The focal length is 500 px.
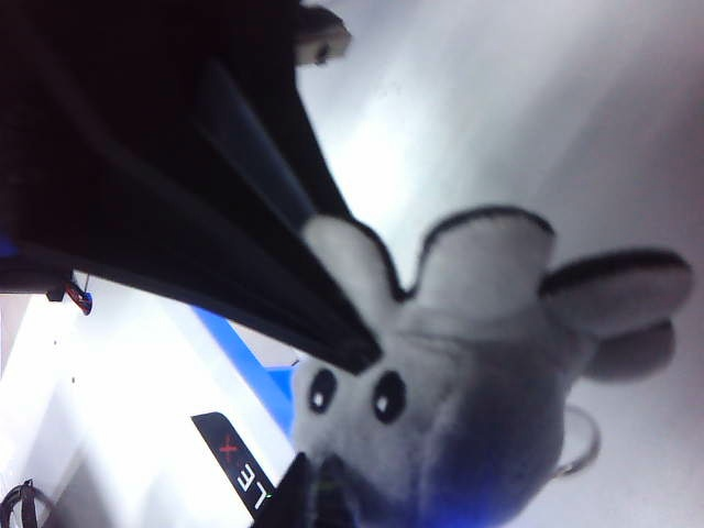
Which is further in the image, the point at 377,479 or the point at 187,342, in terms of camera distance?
the point at 187,342

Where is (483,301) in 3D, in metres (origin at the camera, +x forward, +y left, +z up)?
(0.083, -0.021, -0.007)

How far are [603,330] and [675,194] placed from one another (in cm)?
11.1

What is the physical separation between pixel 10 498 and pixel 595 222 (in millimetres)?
578

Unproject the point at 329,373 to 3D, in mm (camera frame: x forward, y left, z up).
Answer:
(103, 6, -23)

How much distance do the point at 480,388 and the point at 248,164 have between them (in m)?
0.059

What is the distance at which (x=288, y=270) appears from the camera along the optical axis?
0.303ft

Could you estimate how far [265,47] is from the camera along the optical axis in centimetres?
10.6

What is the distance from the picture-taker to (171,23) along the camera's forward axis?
9.3 cm

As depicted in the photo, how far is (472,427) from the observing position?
0.082 meters

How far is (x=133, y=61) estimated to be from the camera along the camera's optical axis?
83mm

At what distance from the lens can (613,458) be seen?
18.0 centimetres

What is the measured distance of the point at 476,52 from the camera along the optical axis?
22.2cm

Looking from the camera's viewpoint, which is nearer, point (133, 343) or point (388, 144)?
point (388, 144)

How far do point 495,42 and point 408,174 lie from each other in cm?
6.7

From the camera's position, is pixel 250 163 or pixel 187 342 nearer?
pixel 250 163

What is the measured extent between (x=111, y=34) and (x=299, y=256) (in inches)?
1.86

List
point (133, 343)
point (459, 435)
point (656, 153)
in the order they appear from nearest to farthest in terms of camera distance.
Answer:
1. point (459, 435)
2. point (656, 153)
3. point (133, 343)

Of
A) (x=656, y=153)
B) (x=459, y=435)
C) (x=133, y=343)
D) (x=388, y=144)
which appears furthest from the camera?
(x=133, y=343)

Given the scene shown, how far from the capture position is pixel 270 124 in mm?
103

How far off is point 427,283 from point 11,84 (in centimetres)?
7.7

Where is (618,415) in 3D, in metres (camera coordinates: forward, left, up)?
(0.180, -0.093, -0.055)

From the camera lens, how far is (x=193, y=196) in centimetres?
8.7
